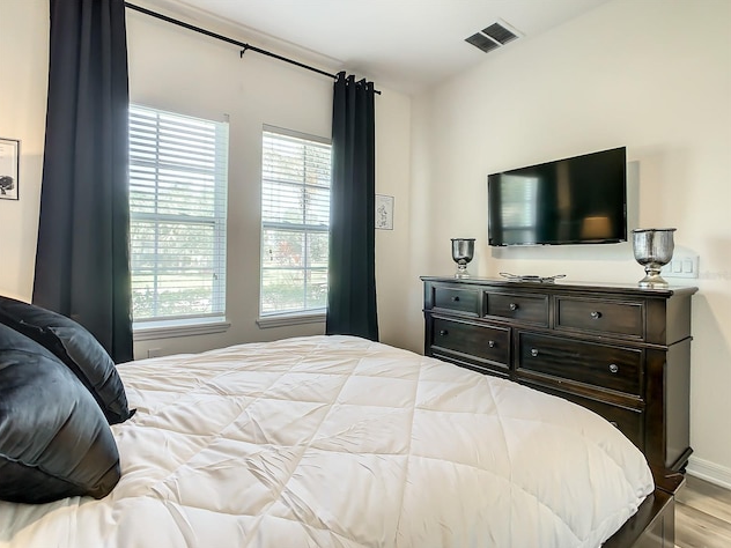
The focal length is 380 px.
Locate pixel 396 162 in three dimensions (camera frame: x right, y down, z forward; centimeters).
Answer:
(31, -113, 383)

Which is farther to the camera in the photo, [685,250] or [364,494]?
[685,250]

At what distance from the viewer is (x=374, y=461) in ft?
2.88

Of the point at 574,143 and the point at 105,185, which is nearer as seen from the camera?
the point at 105,185

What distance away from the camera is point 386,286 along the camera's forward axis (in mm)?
3813

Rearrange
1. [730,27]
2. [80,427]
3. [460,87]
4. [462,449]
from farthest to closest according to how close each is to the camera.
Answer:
[460,87] → [730,27] → [462,449] → [80,427]

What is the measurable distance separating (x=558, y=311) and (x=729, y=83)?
1.50 meters

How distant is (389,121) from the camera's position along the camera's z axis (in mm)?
3738

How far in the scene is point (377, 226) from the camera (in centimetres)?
369

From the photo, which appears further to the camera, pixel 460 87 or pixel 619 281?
pixel 460 87

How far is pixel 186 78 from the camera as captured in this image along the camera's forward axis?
2.64m

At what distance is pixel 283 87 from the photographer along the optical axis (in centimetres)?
310

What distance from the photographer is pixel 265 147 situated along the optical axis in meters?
3.05

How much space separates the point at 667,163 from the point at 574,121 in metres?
0.68

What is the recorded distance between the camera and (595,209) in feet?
7.95

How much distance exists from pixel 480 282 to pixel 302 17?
224 centimetres

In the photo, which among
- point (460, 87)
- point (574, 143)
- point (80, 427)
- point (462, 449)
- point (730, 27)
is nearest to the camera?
point (80, 427)

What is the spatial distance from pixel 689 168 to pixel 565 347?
4.06ft

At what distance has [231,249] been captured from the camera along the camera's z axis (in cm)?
287

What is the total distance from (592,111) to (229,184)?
2.62 metres

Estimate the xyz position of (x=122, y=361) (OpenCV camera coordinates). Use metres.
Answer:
(-1.49, 0.54, 2.33)

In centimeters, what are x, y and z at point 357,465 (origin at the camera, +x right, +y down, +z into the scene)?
(-2, 44, 86)

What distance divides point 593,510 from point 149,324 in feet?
8.67
